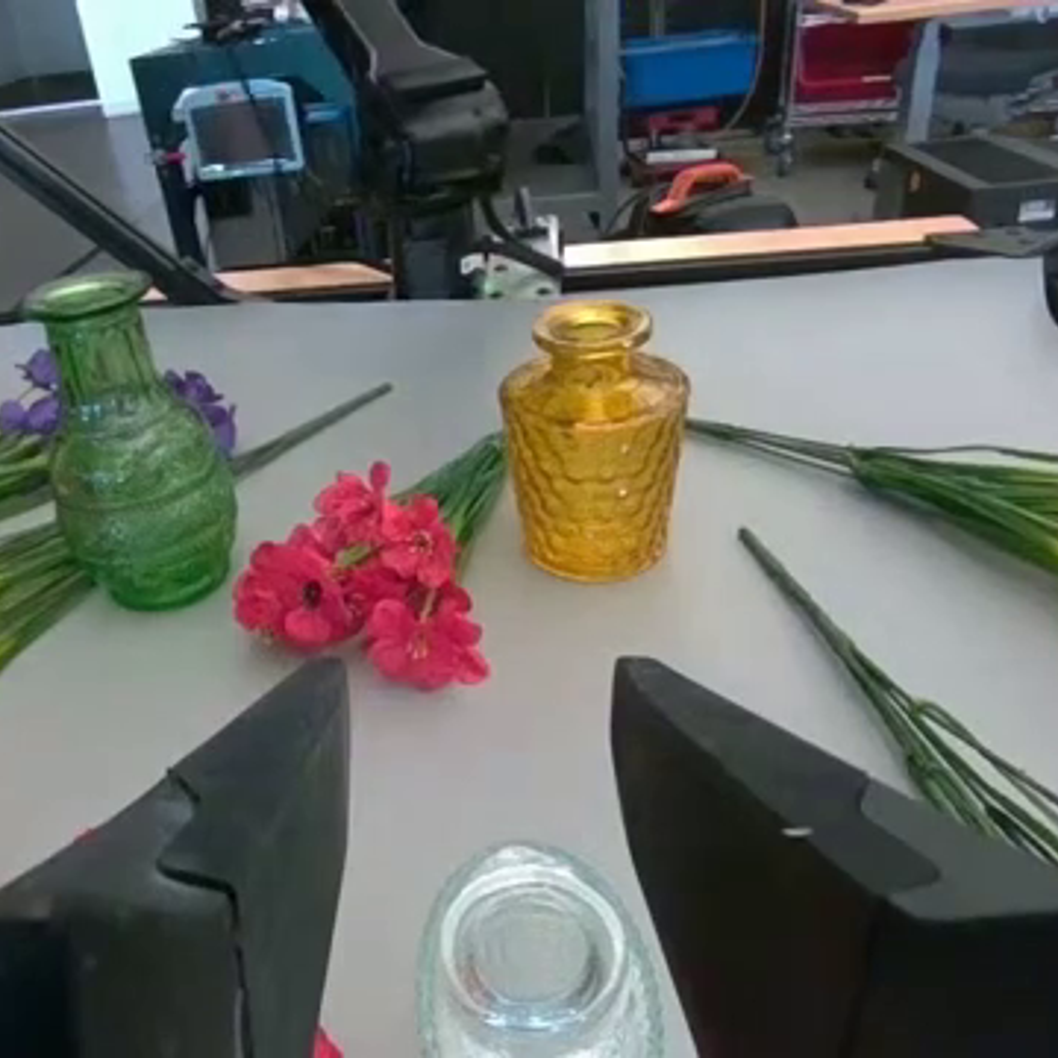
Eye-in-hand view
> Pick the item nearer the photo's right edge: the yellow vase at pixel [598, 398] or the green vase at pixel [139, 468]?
the yellow vase
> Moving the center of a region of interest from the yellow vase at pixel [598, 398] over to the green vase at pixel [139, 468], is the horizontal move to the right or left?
left
